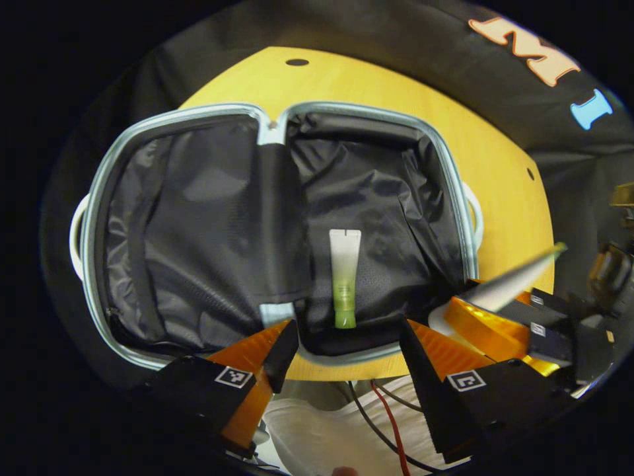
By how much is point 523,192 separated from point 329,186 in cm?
59.4

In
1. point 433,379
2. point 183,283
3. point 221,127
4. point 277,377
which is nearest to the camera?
point 433,379

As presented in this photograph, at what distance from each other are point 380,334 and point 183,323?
207 millimetres

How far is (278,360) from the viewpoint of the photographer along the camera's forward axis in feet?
0.322

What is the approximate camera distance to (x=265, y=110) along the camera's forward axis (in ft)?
0.926

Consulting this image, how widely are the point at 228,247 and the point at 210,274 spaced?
0.033 metres

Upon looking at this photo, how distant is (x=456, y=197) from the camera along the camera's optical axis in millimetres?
222

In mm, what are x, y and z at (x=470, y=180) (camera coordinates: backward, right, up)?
(-328, 303, 138)

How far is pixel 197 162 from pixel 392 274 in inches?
11.07

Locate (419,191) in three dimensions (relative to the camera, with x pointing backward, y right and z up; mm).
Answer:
(-274, 147, 79)

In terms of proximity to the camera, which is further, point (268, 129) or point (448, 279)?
point (448, 279)

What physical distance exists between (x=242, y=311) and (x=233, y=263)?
0.048 m

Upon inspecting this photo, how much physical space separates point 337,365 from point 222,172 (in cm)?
24.3

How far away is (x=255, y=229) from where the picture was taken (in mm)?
174

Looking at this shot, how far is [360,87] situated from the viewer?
329mm

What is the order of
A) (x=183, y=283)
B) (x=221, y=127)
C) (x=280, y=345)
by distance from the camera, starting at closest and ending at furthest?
(x=280, y=345), (x=183, y=283), (x=221, y=127)

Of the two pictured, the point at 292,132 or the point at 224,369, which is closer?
the point at 224,369

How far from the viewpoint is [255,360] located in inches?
3.54

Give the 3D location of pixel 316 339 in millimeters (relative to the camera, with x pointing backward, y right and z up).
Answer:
(-200, -4, -121)

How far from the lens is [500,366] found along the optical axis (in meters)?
0.048

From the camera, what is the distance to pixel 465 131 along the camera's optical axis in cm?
36.6

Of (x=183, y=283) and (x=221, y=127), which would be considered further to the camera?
(x=221, y=127)

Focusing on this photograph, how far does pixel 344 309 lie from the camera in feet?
0.703
